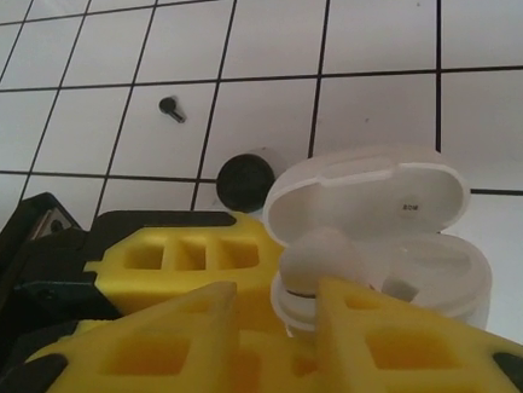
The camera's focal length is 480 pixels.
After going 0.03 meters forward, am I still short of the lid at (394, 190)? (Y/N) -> N
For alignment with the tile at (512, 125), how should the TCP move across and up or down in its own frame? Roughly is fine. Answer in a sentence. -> It's 0.18 meters right and 0.08 meters down.
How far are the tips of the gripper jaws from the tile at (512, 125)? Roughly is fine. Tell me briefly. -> About 0.31 meters from the tile at (512, 125).
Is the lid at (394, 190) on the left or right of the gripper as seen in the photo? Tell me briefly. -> Right, as far as I can tell.
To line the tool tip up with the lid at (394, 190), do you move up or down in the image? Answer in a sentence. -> It's up.
